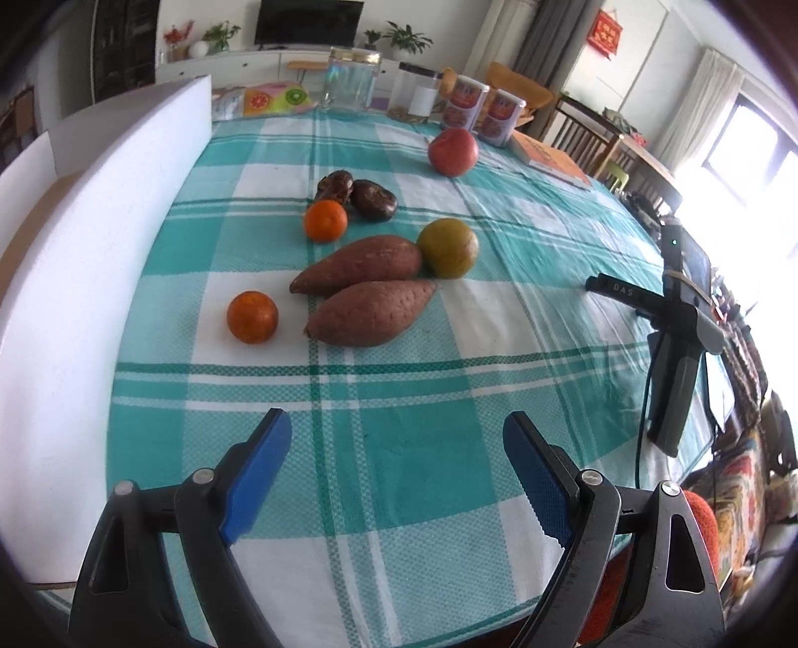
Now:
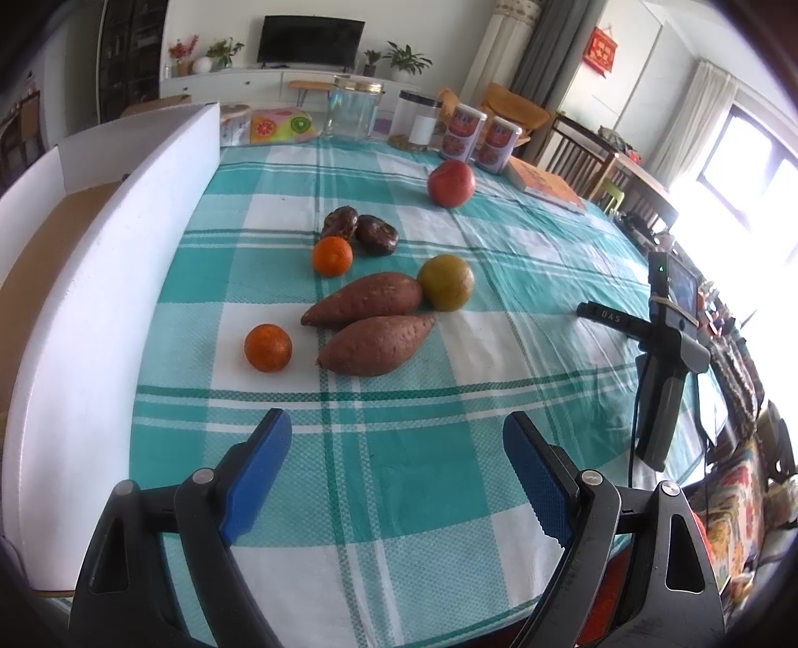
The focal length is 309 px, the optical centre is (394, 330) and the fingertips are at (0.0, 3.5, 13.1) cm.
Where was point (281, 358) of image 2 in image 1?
[266, 327]
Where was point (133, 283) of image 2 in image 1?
[114, 254]
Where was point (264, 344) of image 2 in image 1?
[248, 313]
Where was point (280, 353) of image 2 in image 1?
[264, 322]
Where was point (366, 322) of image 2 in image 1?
[360, 287]
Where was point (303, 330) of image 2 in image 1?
[293, 298]
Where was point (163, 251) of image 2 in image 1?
[149, 223]
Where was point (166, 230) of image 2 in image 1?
[153, 201]
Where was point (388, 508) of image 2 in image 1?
[384, 495]
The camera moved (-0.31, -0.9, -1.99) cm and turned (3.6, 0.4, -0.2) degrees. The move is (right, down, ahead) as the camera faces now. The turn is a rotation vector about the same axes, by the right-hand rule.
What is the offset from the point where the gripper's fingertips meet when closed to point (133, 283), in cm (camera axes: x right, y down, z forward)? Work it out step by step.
Match in image 1: (114, 254)
Lens distortion: too large to triangulate
Depth ≈ 15.4 cm
Right of the camera ≈ -18.0 cm
Down from the camera ≈ -3.2 cm
Offset = (right, down, depth) - fingertips = (-18.0, -3.2, 15.4) - (0.0, 3.5, 13.1) = (-18.0, -6.7, 2.3) cm
Is that point where the fingertips would close? no
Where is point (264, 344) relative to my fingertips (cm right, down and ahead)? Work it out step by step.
Match in image 1: (248, 313)
Lens distortion: too large to triangulate
Depth ≈ 18.0 cm
Right of the camera ≈ -8.1 cm
Down from the camera ≈ 0.9 cm
Offset = (right, down, depth) - fingertips = (-8.1, 0.9, 18.0) - (0.0, 3.5, 13.1) = (-8.1, -2.6, 4.9) cm
Is that point where the fingertips would close? no
